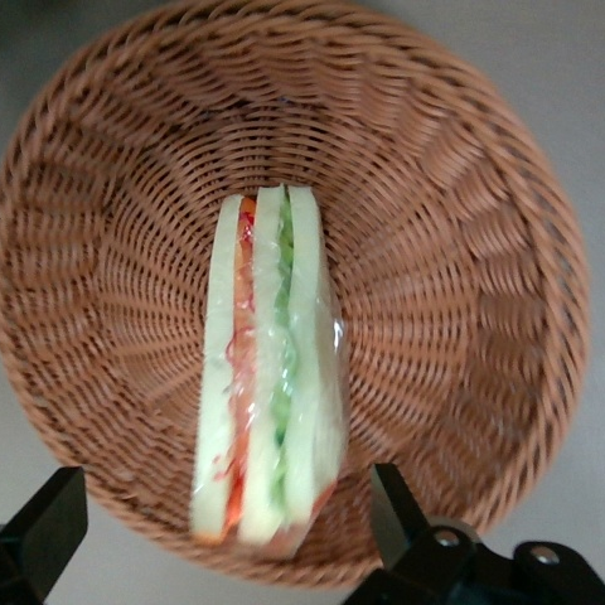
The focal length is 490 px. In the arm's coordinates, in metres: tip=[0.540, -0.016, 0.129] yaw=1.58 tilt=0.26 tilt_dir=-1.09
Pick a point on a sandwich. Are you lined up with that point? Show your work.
Sandwich: pixel (266, 380)
Going straight down, the gripper lands at: (267, 444)
Gap right in the image ≈ -0.005 m
Gap up in the image ≈ 0.018 m
Image right, in the arm's axes = (cos(yaw), sin(yaw)) = (cos(1.58), sin(1.58)) = (-0.009, 1.000)
Image up, in the arm's axes = (-sin(yaw), cos(yaw)) = (-1.000, -0.009)
Move = gap right · image right + gap up · image up = -0.005 · (-0.009, 1.000) + 0.018 · (-1.000, -0.009) = (-0.018, -0.005) m
Target = tip + move = (0.540, -0.016) + (-0.018, -0.005) = (0.522, -0.021) m
Distance to move = √((-0.018)² + (-0.005)²) = 0.019 m
Lined up (within 0.02 m)? 0.019 < 0.02, so yes
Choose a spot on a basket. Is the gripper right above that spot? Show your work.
Basket: pixel (454, 252)
Going straight down, the gripper lands at: (267, 444)
Gap right in the image ≈ 0.068 m
Gap up in the image ≈ 0.054 m
Image right, in the arm's axes = (cos(yaw), sin(yaw)) = (cos(1.58), sin(1.58)) = (-0.009, 1.000)
Image up, in the arm's axes = (-sin(yaw), cos(yaw)) = (-1.000, -0.009)
Move = gap right · image right + gap up · image up = 0.068 · (-0.009, 1.000) + 0.054 · (-1.000, -0.009) = (-0.055, 0.068) m
Target = tip + move = (0.540, -0.016) + (-0.055, 0.068) = (0.485, 0.052) m
Distance to move = √((-0.055)² + 0.068²) = 0.087 m
Lined up (within 0.02 m)? 0.087 ≥ 0.02, so no
